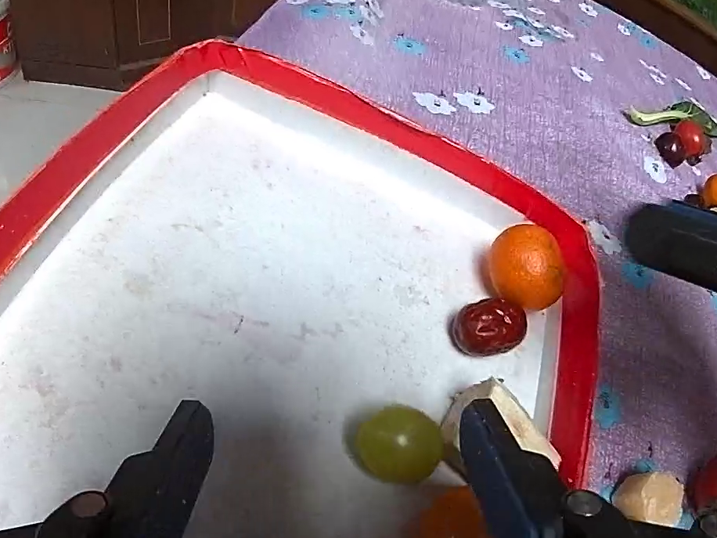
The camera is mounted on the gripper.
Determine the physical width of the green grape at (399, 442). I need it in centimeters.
2.7 cm
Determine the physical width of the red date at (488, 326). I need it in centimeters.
2.1 cm
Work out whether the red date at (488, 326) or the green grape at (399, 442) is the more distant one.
the red date
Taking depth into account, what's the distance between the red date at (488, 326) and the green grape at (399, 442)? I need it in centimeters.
5.8 cm
